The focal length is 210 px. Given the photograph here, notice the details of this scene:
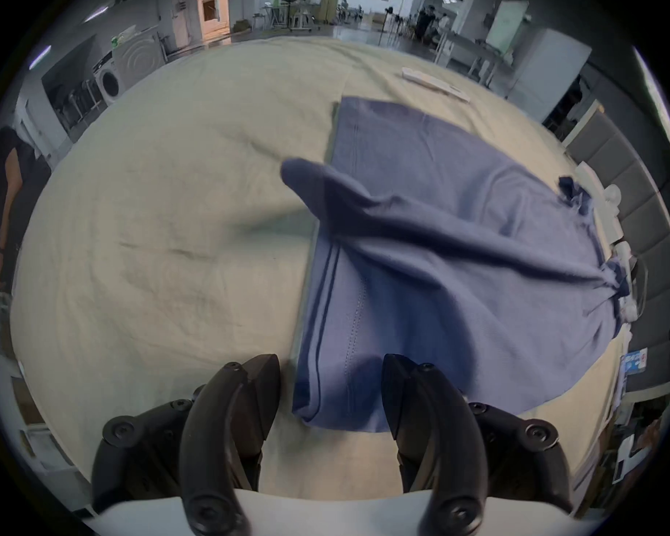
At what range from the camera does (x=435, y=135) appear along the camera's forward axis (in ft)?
0.616

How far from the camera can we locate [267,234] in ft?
0.405

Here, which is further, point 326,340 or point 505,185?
point 505,185

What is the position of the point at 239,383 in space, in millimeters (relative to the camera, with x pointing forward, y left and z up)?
(69, 38, -46)

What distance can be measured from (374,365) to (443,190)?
0.148 metres

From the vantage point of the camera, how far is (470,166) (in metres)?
0.175

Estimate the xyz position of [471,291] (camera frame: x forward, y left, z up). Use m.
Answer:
(0.130, -0.100, -0.018)

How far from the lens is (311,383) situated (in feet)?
0.328

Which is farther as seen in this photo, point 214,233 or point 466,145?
point 466,145

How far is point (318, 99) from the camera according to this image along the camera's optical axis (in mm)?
190

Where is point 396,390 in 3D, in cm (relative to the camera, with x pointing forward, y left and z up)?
(8.4, -2.9, -5.8)

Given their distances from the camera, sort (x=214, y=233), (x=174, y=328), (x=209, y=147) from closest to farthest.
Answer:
(x=174, y=328) → (x=214, y=233) → (x=209, y=147)

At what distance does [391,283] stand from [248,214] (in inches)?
4.09

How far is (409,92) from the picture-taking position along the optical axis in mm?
234

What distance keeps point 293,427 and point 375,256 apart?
11.2 centimetres

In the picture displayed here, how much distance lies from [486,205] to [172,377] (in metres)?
0.279

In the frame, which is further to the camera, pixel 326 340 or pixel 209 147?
pixel 209 147

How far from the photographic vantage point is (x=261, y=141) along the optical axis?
0.507 ft

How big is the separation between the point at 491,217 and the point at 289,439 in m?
0.226

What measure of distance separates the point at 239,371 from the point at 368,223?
4.09 inches

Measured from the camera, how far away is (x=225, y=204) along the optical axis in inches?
5.07

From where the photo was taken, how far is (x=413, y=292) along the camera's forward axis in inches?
4.92

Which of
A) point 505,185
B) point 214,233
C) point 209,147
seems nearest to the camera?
point 214,233
